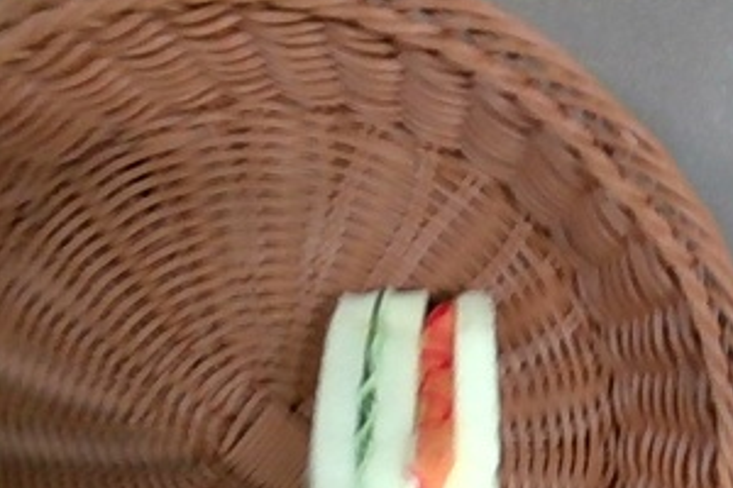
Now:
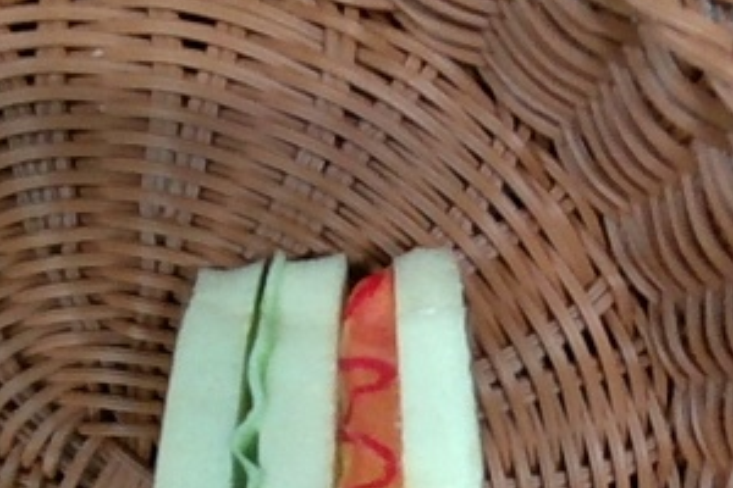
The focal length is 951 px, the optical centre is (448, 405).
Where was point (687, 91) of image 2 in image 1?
[623, 216]
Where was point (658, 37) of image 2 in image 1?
[609, 191]
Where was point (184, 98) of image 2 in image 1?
[334, 192]
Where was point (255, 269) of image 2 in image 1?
[374, 295]
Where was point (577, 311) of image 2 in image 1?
[558, 328]
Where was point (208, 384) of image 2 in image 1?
[345, 360]
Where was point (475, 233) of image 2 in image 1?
[501, 279]
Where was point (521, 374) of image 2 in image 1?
[524, 365]
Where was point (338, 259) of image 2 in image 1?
[423, 292]
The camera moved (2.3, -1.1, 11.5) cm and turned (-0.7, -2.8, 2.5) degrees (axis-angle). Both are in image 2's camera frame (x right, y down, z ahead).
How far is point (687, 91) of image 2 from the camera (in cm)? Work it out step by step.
Match in image 1: (623, 216)
Lens distortion: small
Without the rotation = (623, 216) rotated by (0.7, 2.8, -2.5) degrees = (663, 193)
Disparity in y = 193 - 91 = 102 px
Pixels from centre = 193 - 405 = -212 px
Depth = (focal length × move down - pixels from centre × move ahead) / disparity = (951 × (-1.1) - (-212) × 11.5) / 102 = (-1046.1 - (-2438)) / 102 = 1391.9 / 102 = 13.6 cm
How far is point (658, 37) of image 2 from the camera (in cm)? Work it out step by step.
Match in image 1: (609, 191)
Lens distortion: small
Without the rotation = (609, 191) rotated by (0.7, 2.8, -2.5) degrees = (648, 169)
Disparity in y = 169 - 37 = 132 px
Pixels from centre = 169 - 405 = -236 px
Depth = (focal length × move down - pixels from centre × move ahead) / disparity = (951 × (-1.1) - (-236) × 11.5) / 132 = (-1046.1 - (-2714)) / 132 = 1667.9 / 132 = 12.6 cm
